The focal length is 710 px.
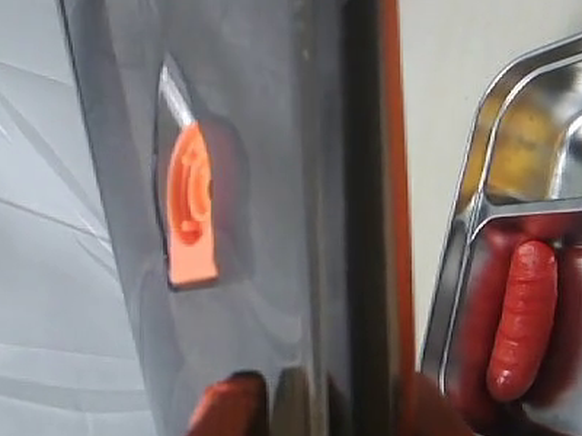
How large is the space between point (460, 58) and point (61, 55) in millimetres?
398

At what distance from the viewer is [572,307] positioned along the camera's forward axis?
1.319ft

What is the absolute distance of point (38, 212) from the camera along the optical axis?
716 millimetres

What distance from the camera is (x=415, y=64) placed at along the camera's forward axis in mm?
667

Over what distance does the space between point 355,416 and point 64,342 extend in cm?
68.3

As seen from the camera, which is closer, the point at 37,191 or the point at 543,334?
the point at 543,334

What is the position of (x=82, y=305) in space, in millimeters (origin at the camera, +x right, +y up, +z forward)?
(-209, -88, 727)

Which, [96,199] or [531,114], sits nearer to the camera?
[531,114]

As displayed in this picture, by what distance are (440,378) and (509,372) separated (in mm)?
39

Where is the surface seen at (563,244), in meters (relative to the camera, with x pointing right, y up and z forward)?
(0.160, -0.016, 0.415)

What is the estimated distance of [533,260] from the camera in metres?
0.412

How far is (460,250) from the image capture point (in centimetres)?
42.5

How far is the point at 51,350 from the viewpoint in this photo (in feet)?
2.327

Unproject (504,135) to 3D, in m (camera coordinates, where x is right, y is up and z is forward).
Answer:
(0.130, 0.050, 0.434)

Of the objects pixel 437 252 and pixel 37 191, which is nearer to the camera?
pixel 437 252

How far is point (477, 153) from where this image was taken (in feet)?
1.419

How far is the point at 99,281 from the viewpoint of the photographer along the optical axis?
2.419ft

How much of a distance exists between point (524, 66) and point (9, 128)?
0.504 meters

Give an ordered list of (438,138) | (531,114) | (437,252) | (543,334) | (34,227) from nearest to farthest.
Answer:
(543,334) → (531,114) → (437,252) → (438,138) → (34,227)

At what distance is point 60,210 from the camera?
72.6 cm

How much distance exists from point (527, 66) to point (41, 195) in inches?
19.43

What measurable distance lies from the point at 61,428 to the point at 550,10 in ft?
1.872

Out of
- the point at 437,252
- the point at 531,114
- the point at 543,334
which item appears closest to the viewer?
the point at 543,334
